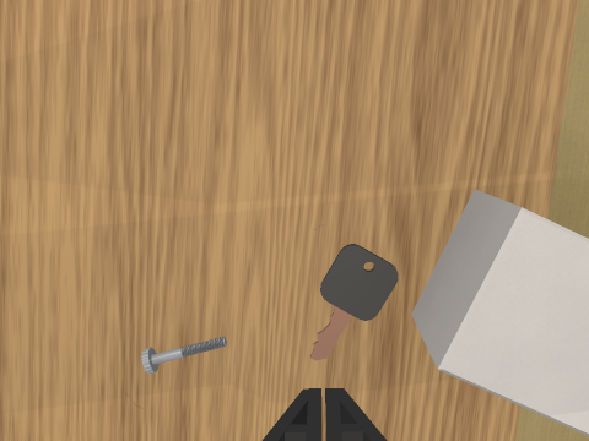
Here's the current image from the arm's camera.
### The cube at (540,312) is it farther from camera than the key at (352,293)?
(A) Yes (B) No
B

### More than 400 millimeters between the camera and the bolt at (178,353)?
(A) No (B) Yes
A

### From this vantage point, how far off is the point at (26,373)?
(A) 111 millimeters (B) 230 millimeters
B

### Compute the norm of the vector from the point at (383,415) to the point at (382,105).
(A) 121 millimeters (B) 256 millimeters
A

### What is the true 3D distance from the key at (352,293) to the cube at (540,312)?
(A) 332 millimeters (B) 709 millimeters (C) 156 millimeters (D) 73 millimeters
D

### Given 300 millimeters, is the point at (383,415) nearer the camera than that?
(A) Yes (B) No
A

